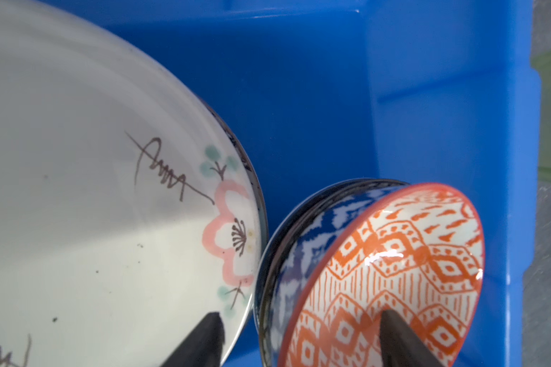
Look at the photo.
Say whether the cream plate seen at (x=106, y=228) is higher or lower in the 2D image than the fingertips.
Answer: higher
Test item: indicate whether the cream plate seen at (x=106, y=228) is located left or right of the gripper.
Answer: left
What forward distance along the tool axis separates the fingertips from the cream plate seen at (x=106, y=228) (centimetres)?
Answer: 3.9 centimetres
